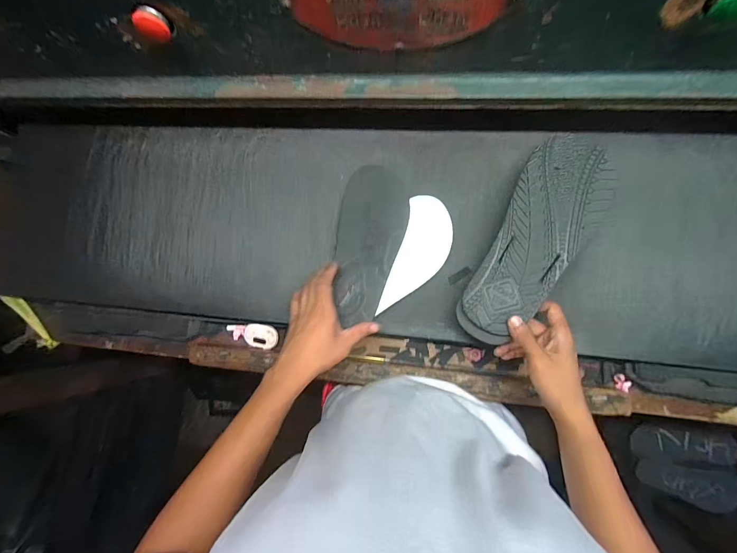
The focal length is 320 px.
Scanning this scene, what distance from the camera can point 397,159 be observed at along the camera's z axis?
20.39 inches

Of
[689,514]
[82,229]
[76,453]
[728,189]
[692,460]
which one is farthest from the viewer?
[76,453]

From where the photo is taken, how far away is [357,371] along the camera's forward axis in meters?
0.523

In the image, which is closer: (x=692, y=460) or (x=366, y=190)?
(x=366, y=190)

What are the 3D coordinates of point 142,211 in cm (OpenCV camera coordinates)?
(-40.0, -11.5, 56.8)

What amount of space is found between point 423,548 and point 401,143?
0.495 meters

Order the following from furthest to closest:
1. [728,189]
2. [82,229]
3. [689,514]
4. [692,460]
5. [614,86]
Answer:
[689,514] → [692,460] → [82,229] → [728,189] → [614,86]

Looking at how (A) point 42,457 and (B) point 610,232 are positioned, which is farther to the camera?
(A) point 42,457

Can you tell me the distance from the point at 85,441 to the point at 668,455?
178.3 cm

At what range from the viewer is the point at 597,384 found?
0.513 m

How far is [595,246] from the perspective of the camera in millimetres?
471

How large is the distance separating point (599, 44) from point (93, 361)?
4.998 feet

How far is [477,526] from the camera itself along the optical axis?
0.219 m

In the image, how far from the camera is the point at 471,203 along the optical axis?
0.508 meters

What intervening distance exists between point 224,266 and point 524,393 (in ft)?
1.698

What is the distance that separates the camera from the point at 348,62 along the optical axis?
0.415 meters

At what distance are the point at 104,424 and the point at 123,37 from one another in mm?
1319

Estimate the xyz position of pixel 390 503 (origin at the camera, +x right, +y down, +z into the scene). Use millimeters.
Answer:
(16, 163, 235)

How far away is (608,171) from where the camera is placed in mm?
417

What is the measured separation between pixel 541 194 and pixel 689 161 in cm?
21.7

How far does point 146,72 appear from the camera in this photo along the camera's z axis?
45.9 centimetres

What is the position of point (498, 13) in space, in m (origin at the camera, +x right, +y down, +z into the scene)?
(0.132, -0.268, 0.328)

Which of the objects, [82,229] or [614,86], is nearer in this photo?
[614,86]
